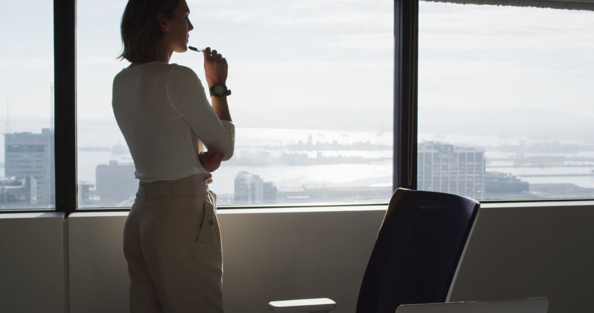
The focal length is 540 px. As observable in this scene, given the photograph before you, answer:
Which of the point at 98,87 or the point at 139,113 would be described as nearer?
the point at 139,113

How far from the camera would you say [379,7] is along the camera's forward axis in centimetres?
308

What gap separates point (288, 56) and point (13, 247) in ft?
5.49

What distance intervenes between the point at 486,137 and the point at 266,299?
1.60 meters

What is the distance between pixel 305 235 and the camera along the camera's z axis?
287 cm

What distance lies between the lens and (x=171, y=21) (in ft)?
6.50

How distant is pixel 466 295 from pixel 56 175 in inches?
90.7

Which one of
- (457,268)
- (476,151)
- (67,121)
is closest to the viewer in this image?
(457,268)

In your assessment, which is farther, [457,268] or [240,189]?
[240,189]

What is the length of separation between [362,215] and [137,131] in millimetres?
1431

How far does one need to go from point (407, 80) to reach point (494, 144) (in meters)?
0.69

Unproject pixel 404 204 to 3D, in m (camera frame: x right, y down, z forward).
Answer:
(0.39, 0.17, 1.95)

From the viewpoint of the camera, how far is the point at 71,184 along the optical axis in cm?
273

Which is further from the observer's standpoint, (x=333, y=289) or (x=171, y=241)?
(x=333, y=289)

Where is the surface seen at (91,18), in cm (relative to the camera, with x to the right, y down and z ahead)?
(-104, -70, 276)

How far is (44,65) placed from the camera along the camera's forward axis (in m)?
2.71

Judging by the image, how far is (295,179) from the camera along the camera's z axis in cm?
298

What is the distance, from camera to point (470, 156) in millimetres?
3215

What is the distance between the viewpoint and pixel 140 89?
1.86 metres

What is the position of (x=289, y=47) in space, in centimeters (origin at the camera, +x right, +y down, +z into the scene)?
(-4, -60, 296)

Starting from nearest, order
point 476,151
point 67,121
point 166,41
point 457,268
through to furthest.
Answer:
point 457,268
point 166,41
point 67,121
point 476,151

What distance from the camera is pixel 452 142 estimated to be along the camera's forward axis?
10.4 ft

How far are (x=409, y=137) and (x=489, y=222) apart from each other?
26.0 inches
